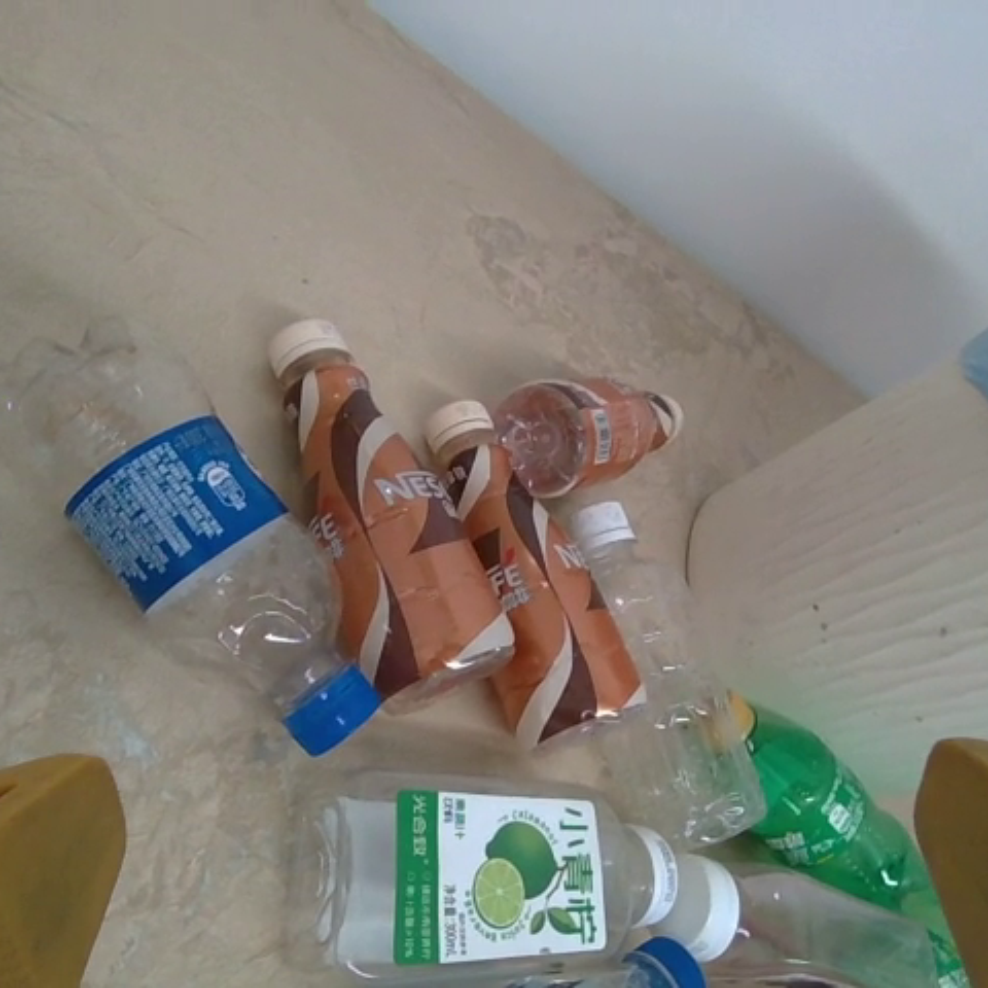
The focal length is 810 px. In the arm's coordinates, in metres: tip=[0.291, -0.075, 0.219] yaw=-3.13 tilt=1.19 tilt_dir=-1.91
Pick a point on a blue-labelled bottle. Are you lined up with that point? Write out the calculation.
Blue-labelled bottle: pixel (163, 511)
Going straight down, the gripper lands at: (36, 922)
Error right in the picture: about -0.012 m (measured parallel to the ground, though from here the point appears right of the landing spot)
Error up in the picture: about 0.106 m
Picture right, in the arm's axes = (cos(yaw), sin(yaw)) = (cos(-3.13), sin(-3.13)) = (-1.000, -0.012)
Picture up, in the arm's axes = (-sin(yaw), cos(yaw)) = (0.012, -1.000)
Move = error right * picture right + error up * picture up = -0.012 * (-1.000, -0.012) + 0.106 * (0.012, -1.000) = (0.013, -0.106) m
New position = tip + move = (0.291, -0.075) + (0.013, -0.106) = (0.304, -0.181) m
Length of the move = sqrt(0.013^2 + (-0.106)^2) = 0.107 m
Lined up (within 0.02 m)? 0.107 >= 0.02, so no
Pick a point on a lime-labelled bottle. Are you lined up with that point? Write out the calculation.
Lime-labelled bottle: pixel (513, 875)
Going straight down, the gripper lands at: (36, 922)
Error right in the picture: about 0.139 m
Error up in the picture: about 0.023 m
Picture right, in the arm's axes = (cos(yaw), sin(yaw)) = (cos(-3.13), sin(-3.13)) = (-1.000, -0.012)
Picture up, in the arm's axes = (-sin(yaw), cos(yaw)) = (0.012, -1.000)
Move = error right * picture right + error up * picture up = 0.139 * (-1.000, -0.012) + 0.023 * (0.012, -1.000) = (-0.139, -0.025) m
New position = tip + move = (0.291, -0.075) + (-0.139, -0.025) = (0.152, -0.100) m
Length of the move = sqrt((-0.139)^2 + (-0.025)^2) = 0.141 m
Lined up (within 0.02 m)? 0.141 >= 0.02, so no
